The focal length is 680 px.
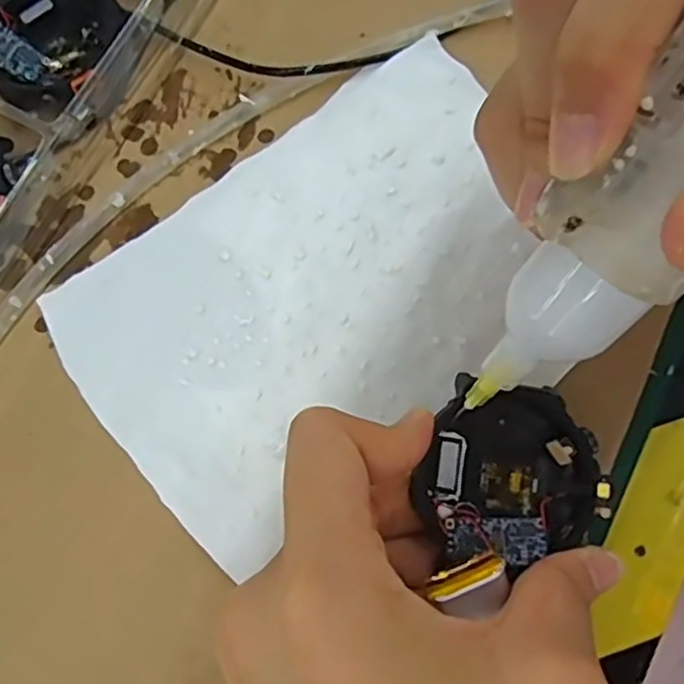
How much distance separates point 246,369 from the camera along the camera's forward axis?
212mm

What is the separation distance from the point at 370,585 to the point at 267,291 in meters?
0.11

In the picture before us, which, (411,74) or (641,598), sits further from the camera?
(411,74)

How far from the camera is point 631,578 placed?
203 millimetres

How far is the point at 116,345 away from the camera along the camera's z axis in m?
0.21

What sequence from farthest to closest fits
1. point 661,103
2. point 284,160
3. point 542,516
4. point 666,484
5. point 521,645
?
point 284,160 → point 666,484 → point 542,516 → point 521,645 → point 661,103

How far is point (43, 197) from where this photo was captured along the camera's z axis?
0.754ft

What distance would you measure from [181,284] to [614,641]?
0.17 m

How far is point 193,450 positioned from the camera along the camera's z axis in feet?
0.67

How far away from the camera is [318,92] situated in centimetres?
24.2

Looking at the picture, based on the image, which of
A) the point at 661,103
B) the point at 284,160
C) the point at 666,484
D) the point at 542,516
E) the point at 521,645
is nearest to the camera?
the point at 661,103

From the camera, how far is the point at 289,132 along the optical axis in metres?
0.24

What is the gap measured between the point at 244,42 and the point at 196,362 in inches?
4.93

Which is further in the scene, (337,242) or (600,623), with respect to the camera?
(337,242)

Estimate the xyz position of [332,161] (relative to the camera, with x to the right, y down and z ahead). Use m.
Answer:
(-0.005, -0.061, 0.233)

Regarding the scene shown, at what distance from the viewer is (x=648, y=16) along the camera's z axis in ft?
0.37

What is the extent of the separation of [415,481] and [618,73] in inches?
4.26

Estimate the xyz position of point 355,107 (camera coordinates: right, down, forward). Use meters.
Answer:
(0.003, -0.081, 0.239)

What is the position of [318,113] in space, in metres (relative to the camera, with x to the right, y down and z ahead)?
(-0.009, -0.080, 0.239)

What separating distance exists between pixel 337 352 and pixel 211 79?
4.50 inches

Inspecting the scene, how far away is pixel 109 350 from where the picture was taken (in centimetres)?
21.1

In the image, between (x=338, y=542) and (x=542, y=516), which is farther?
(x=542, y=516)

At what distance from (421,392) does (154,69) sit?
15.4 cm
